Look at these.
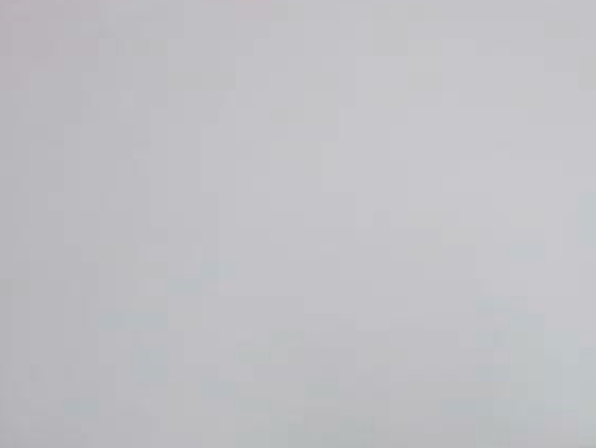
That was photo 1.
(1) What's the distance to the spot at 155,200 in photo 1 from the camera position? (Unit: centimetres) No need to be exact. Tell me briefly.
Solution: Depth: 84 cm.
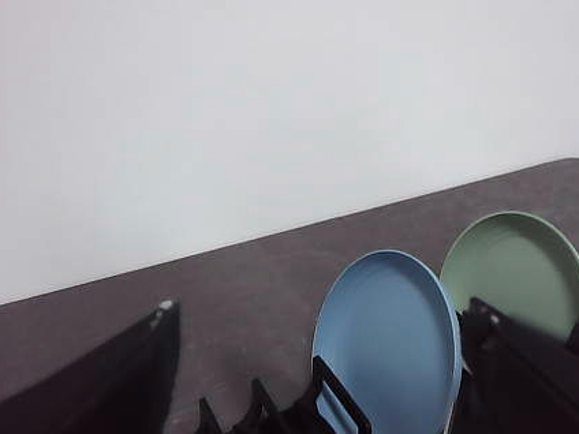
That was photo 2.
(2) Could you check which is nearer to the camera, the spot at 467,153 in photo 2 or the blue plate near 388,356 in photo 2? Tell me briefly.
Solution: The blue plate near 388,356 in photo 2 is in front.
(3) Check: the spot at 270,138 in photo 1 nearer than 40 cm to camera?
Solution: Nope
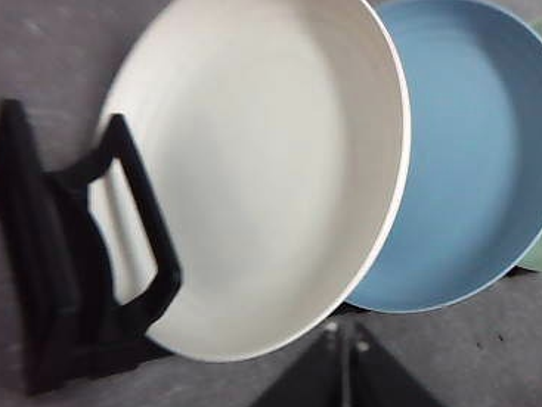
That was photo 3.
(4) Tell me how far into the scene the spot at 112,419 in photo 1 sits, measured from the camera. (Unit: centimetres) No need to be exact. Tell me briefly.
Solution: Estimated at 88 cm.
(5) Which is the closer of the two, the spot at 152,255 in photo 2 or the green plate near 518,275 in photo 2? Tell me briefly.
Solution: That's the green plate near 518,275 in photo 2.
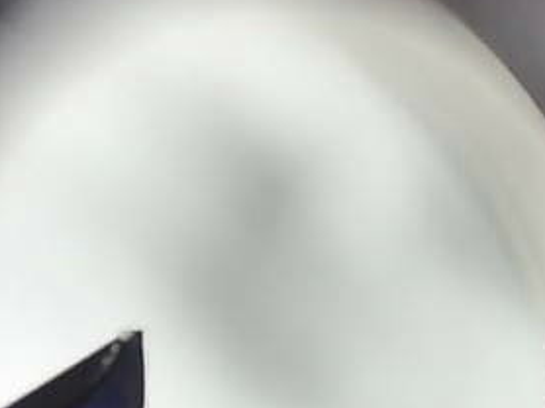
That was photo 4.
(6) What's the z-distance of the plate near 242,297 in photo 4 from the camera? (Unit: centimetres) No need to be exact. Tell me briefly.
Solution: 27 cm or so.
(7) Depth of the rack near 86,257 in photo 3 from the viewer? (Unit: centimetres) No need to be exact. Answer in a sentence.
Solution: The camera is 37 cm from the rack near 86,257 in photo 3.
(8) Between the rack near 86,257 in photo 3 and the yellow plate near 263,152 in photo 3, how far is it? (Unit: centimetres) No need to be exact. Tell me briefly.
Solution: I'd say 11 cm.
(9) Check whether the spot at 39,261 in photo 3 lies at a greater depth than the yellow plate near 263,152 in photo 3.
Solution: Nope
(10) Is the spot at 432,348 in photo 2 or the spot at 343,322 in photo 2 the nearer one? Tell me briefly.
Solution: The spot at 432,348 in photo 2, it seems.
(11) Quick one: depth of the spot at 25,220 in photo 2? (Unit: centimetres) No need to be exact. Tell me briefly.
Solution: 83 cm or so.
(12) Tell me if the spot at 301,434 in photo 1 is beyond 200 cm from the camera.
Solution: Nope
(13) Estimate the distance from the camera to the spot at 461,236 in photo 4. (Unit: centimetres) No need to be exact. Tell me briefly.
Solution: The spot at 461,236 in photo 4 sits about 24 cm away.
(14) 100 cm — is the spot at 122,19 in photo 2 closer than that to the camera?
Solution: Yep
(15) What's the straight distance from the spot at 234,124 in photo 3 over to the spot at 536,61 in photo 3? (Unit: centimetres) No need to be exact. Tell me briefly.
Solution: Somewhere around 17 cm.
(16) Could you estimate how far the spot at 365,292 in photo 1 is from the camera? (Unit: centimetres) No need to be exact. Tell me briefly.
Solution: Maybe 93 cm.
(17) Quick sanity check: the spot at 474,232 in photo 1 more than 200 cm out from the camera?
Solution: Nope
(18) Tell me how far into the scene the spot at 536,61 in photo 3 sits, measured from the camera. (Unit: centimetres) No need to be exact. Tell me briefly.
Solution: About 37 cm from the camera.
